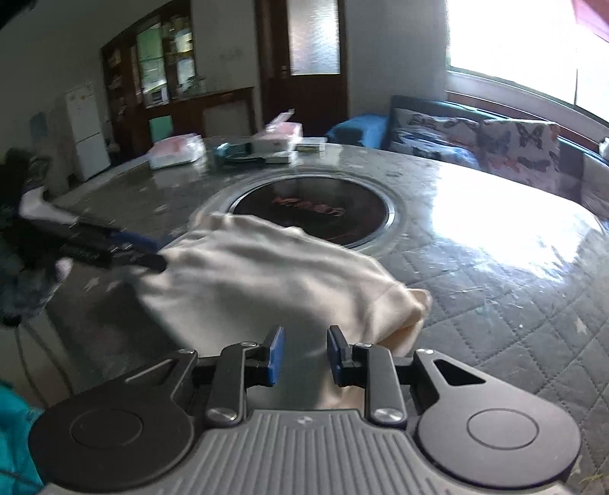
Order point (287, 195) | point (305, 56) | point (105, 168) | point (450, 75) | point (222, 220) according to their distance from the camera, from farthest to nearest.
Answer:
point (105, 168)
point (305, 56)
point (450, 75)
point (287, 195)
point (222, 220)

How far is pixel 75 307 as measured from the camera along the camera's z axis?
0.25m

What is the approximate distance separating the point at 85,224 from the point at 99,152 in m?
4.18

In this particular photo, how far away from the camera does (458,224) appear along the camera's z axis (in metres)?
0.35

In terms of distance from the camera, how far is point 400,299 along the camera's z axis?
203mm

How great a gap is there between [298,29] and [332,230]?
2722 millimetres

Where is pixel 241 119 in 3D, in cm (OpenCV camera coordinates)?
(-62.6, -141.3, 246.5)

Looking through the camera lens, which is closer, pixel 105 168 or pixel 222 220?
pixel 222 220

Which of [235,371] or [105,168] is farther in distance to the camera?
[105,168]

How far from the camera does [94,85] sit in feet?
8.86

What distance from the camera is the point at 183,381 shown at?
2.75 inches

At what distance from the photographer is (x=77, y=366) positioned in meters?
0.19

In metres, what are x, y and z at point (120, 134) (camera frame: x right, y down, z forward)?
(-2.893, -2.019, 3.384)

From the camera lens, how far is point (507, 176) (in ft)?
4.70

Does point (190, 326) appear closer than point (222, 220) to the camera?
Yes

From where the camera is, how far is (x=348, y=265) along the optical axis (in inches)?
9.34

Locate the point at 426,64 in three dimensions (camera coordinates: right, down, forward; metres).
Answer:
(0.900, -1.482, 1.563)

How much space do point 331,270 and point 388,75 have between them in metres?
2.17

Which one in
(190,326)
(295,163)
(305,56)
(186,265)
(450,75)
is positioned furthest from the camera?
(305,56)

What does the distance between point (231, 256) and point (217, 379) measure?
0.688 ft

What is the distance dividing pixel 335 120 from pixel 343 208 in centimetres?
225.0

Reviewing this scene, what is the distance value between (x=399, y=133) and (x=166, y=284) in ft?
6.05

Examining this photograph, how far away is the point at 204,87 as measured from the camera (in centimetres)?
229.4
